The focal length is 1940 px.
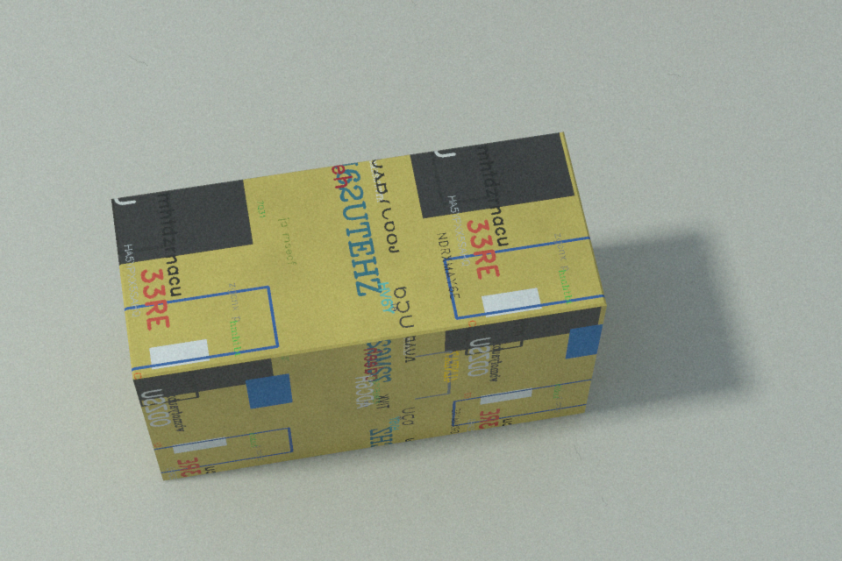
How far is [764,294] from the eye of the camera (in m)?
0.740

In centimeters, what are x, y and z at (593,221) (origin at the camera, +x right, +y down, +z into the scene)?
(6.7, -2.3, 75.4)

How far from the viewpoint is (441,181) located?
65.7 centimetres

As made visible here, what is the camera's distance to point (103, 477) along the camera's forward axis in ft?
2.307

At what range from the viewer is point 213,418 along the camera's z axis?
66.1 cm

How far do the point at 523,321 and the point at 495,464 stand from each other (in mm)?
89

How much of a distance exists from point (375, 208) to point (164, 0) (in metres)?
0.196

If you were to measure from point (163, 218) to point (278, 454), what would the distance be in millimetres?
103

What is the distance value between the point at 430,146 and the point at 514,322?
5.95 inches

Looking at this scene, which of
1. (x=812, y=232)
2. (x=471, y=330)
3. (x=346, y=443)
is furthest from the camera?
(x=812, y=232)

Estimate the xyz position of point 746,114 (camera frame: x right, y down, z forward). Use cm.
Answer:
(13.1, -6.7, 77.7)

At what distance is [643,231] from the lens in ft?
2.466

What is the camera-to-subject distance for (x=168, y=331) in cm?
63.0

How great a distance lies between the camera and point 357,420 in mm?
684

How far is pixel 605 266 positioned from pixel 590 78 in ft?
0.281

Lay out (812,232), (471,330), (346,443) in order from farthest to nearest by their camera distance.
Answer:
(812,232) → (346,443) → (471,330)

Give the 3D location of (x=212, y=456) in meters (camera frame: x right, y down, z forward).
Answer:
(-0.074, 0.063, 0.690)

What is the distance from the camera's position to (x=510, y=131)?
0.772 meters

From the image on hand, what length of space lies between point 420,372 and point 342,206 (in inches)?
2.44

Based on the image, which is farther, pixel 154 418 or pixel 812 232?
pixel 812 232

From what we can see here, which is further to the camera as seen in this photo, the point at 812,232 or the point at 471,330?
the point at 812,232

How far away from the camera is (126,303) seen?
2.082 ft

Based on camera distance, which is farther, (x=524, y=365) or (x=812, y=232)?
(x=812, y=232)
